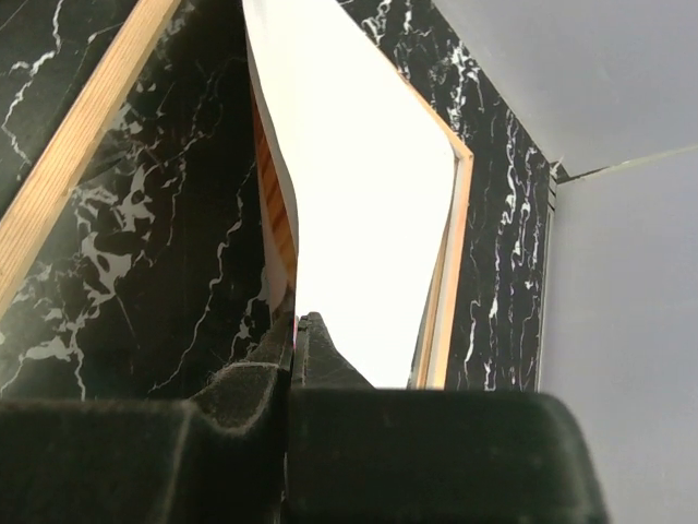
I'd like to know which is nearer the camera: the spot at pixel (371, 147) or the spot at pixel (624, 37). the spot at pixel (371, 147)
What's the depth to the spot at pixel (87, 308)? about 231 mm
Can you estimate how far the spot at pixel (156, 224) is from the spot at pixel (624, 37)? about 582 mm
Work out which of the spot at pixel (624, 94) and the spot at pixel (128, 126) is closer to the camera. the spot at pixel (128, 126)
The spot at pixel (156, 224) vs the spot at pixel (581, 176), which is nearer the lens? the spot at pixel (156, 224)
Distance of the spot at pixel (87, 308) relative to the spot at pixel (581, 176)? about 763 mm
